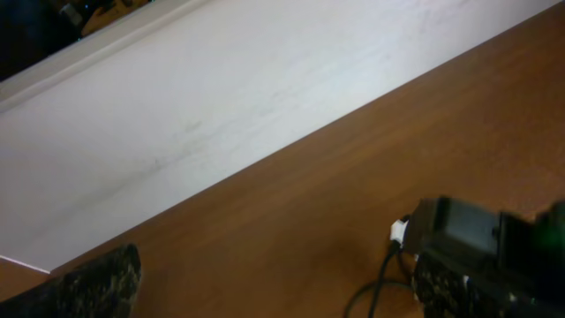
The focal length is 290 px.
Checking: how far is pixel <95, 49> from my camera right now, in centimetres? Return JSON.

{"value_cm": 45.7}

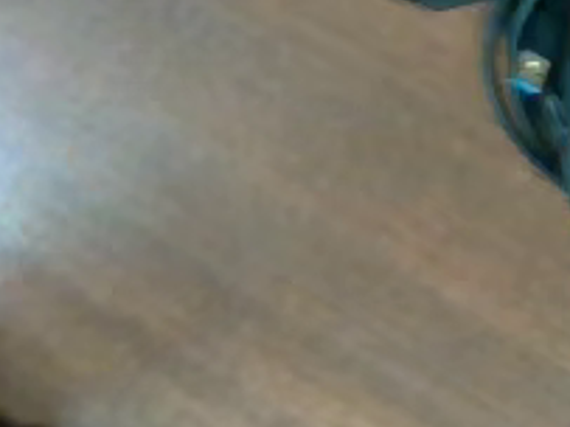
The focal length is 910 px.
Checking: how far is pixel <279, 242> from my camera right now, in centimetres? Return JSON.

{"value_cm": 39.8}

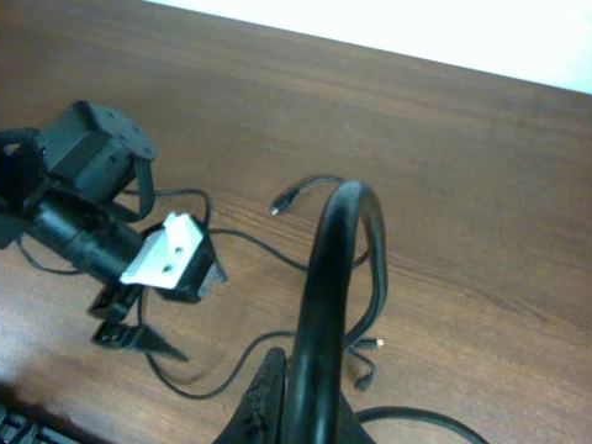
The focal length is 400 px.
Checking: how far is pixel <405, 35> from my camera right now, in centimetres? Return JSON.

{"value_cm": 70.8}

